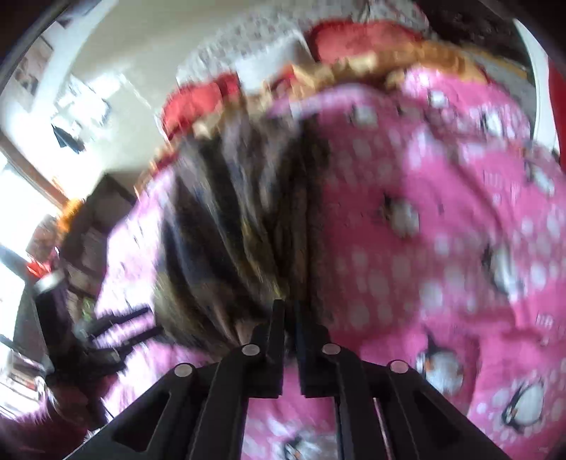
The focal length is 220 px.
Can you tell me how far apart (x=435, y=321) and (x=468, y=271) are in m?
0.05

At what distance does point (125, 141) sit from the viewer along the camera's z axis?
1128 millimetres

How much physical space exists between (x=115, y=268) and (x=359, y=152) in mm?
587

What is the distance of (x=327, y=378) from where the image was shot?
0.07 metres

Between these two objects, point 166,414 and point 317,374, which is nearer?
point 166,414

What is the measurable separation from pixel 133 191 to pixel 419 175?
206.2 cm

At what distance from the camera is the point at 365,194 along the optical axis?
196mm

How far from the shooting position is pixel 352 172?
20.5 cm

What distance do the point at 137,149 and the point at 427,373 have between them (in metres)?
1.83

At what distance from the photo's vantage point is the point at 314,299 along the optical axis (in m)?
0.17

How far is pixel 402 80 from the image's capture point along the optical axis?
274 mm

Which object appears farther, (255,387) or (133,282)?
(133,282)

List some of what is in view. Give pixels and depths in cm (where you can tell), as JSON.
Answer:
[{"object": "cushions", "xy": [198, 103], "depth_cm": 61.5}, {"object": "garment", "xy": [240, 219]}]

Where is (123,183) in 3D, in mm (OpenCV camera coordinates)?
(-1400, -576, 1434)

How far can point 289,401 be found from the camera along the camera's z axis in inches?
5.46

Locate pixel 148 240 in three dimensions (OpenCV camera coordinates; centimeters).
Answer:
(-27.3, -2.0, 37.4)

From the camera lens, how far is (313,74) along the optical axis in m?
0.28

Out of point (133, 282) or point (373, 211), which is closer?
point (373, 211)
